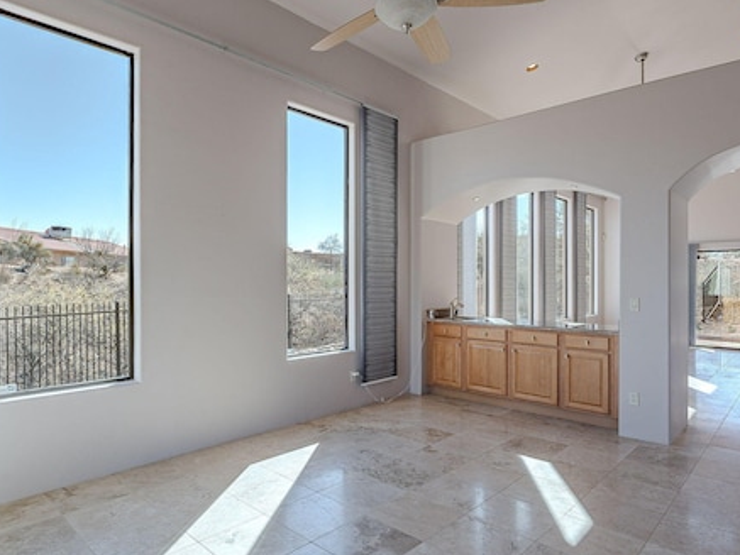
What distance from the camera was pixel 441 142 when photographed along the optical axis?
224 inches

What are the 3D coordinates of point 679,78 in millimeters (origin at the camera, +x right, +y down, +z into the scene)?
(2498, -1610, 4117)

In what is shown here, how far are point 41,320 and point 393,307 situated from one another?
3.50 m

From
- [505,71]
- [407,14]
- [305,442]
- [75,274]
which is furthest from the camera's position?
[505,71]

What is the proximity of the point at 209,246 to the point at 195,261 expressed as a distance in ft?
0.57

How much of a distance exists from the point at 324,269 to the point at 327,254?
0.54 ft

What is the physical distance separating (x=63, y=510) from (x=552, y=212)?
28.3 feet

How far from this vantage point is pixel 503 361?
538 centimetres

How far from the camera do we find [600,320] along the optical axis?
1180 centimetres

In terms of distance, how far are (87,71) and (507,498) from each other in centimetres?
401

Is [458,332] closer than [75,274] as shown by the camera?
No

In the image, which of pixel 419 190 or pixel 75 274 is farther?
pixel 419 190

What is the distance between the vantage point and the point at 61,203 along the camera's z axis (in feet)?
10.6

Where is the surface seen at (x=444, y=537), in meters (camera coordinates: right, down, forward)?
(0.39, 1.38, 2.63)

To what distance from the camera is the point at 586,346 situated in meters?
4.80

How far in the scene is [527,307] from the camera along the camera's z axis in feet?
29.1

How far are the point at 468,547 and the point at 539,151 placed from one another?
3.69m

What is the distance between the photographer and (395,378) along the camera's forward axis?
18.7ft

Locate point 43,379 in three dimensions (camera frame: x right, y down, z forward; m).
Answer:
(-2.15, 0.67, 3.12)

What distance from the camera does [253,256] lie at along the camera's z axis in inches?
168

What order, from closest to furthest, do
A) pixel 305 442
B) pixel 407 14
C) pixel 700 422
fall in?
pixel 407 14
pixel 305 442
pixel 700 422

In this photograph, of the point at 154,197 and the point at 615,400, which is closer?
the point at 154,197

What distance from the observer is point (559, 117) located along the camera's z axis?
4.76 meters
